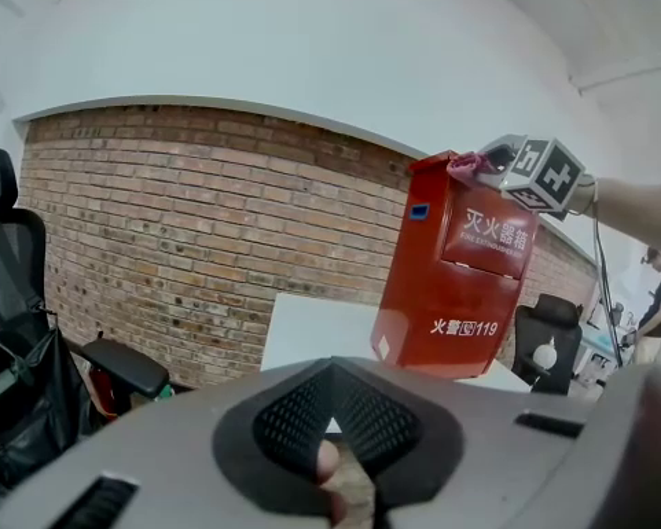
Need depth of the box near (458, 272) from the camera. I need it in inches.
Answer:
16.1
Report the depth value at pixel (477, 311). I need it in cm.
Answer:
43.8
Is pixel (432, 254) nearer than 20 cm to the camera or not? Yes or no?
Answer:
no
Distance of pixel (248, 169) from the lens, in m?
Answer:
0.749
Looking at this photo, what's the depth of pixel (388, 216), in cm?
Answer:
88.1
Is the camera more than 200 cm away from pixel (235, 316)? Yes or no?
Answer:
no
